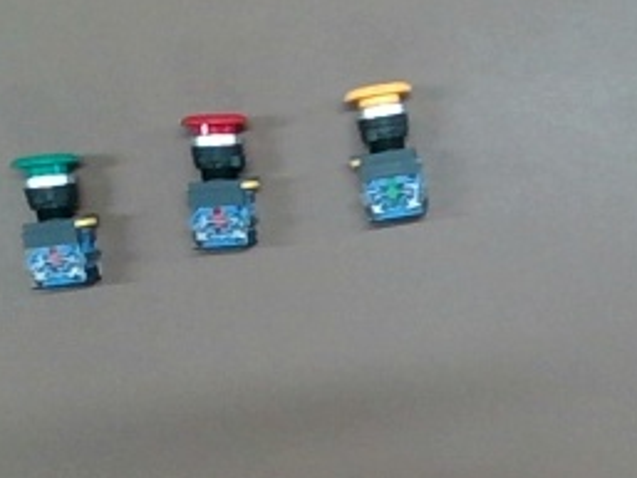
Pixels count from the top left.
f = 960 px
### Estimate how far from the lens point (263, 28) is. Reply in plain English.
Its depth is about 602 mm.

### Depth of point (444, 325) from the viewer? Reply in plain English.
The camera is 587 mm from point (444, 325).

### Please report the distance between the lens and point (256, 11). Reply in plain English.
602 mm.

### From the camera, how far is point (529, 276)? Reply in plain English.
About 578 mm.

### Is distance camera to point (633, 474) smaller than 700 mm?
yes

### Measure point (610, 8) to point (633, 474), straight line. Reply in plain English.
It's about 283 mm.

